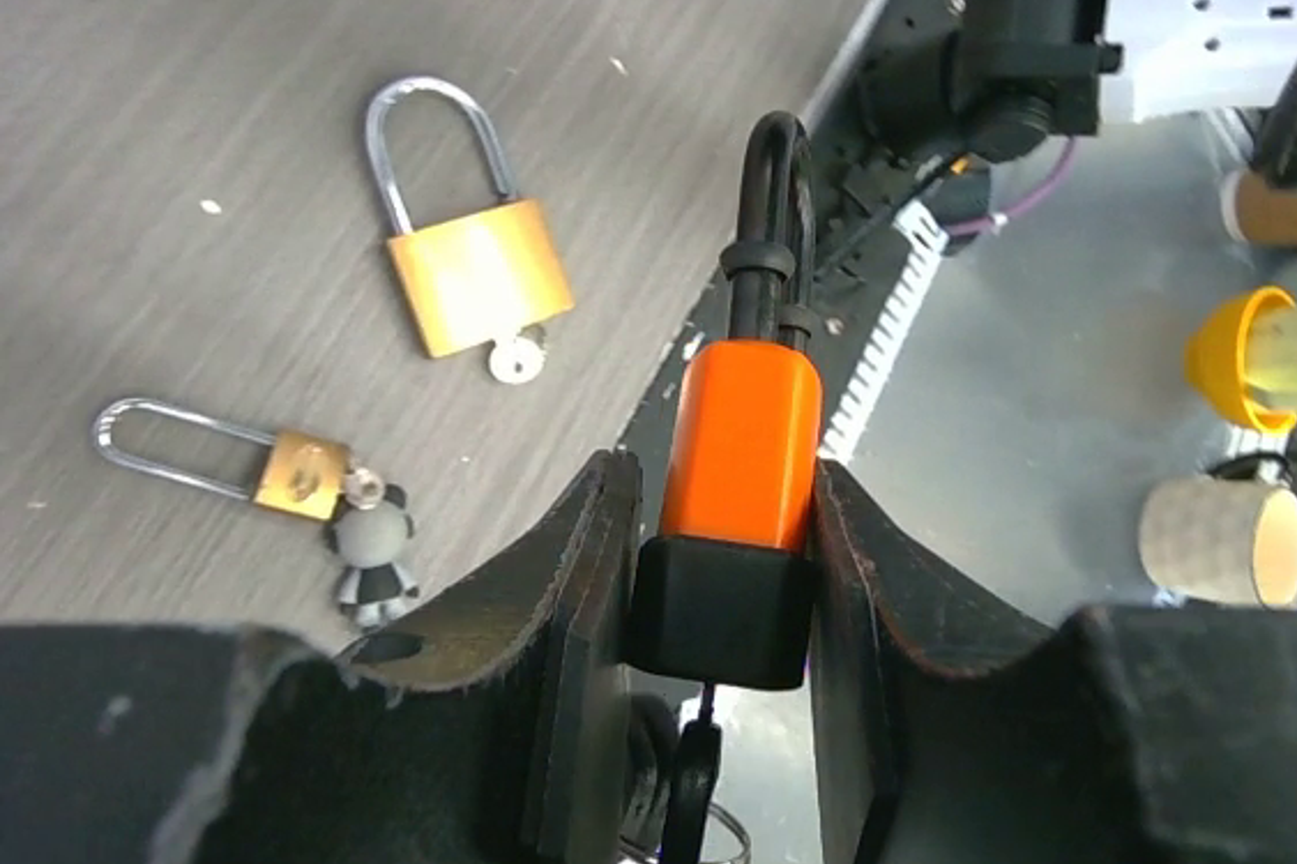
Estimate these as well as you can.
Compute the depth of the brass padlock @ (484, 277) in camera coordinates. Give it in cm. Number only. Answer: 36.7
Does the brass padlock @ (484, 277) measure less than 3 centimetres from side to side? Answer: no
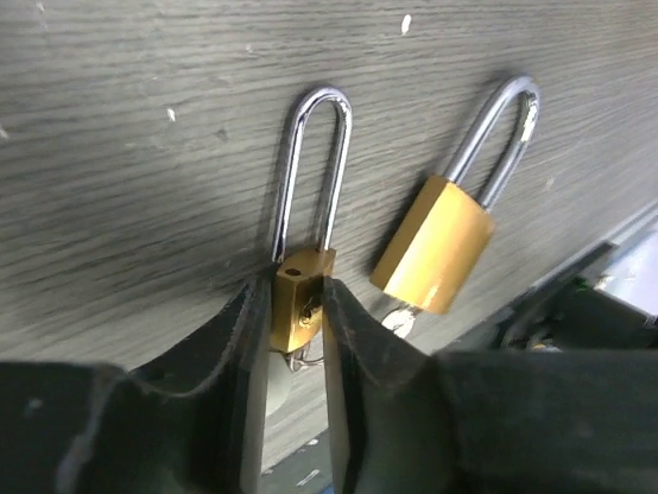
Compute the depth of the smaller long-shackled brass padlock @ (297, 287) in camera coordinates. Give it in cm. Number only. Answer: 13.9
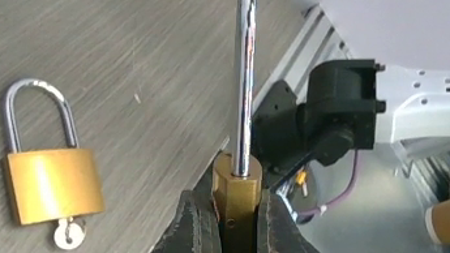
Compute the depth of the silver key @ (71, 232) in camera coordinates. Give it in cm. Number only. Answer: 36.6
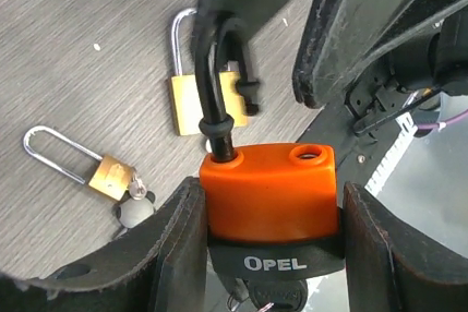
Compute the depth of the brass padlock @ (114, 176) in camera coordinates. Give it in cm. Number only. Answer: 32.4
